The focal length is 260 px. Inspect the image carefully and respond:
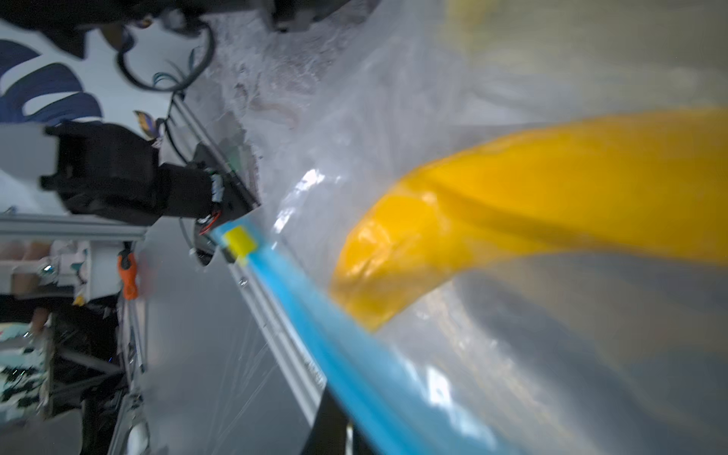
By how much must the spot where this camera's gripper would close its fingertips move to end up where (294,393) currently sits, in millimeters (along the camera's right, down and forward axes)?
(-56, 99, 145)

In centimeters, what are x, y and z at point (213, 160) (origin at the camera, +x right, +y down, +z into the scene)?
(-20.5, -8.4, 37.3)

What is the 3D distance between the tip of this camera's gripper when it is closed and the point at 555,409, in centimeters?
11.0

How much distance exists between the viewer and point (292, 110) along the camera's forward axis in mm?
274

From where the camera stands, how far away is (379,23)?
209mm

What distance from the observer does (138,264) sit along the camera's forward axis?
602mm

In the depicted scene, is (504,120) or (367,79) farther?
(367,79)

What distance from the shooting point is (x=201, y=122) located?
43.2cm

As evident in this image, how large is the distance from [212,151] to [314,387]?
34.7 centimetres

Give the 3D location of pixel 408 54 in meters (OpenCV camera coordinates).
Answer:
(0.041, -0.117, 0.189)

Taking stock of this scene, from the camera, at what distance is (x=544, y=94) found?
133 millimetres

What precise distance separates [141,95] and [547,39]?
0.65m

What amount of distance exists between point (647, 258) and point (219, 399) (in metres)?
0.41

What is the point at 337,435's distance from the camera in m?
0.06

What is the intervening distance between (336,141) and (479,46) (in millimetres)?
123

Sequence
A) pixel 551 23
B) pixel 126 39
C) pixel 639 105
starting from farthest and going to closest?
pixel 126 39 → pixel 551 23 → pixel 639 105

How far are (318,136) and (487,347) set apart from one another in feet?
0.68

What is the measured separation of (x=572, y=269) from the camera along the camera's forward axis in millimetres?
122

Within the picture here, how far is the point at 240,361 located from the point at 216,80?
0.39 m

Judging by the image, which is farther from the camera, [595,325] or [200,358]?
[200,358]

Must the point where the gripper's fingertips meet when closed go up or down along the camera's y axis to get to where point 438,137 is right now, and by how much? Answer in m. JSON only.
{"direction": "up", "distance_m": 0.104}

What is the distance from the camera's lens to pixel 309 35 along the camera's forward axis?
10.44 inches

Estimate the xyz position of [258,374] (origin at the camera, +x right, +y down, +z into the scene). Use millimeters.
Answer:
(-102, 153, 276)

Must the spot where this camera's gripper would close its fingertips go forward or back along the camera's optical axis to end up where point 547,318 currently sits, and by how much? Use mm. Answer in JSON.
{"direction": "forward", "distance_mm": 34}

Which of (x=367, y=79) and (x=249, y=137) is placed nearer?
(x=367, y=79)

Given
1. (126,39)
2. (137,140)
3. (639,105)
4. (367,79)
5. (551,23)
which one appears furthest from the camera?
(126,39)

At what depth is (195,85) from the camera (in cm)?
46.1
